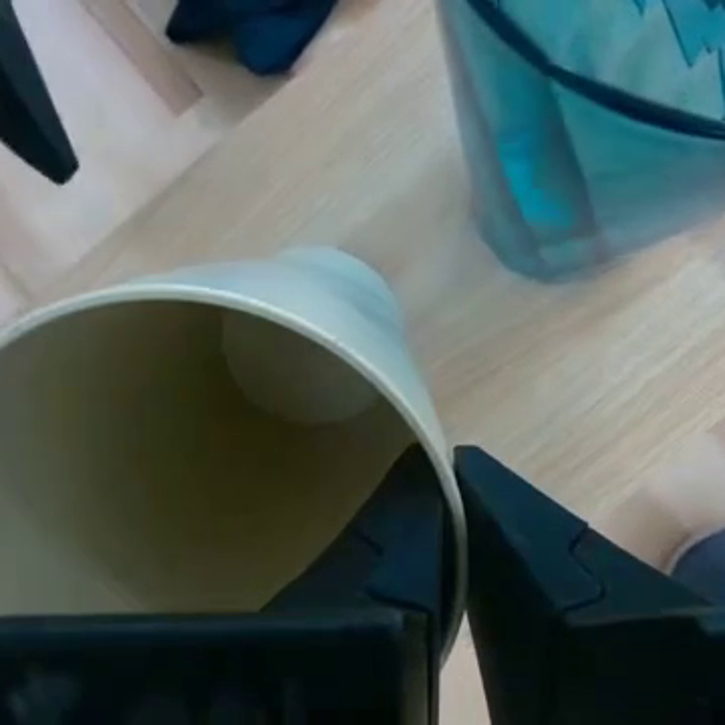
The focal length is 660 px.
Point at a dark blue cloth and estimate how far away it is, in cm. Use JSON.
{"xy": [266, 37], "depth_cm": 38.3}
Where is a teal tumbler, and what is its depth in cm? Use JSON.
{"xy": [625, 178], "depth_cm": 9.5}
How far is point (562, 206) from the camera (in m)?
0.12
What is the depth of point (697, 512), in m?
0.36
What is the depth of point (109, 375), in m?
0.13
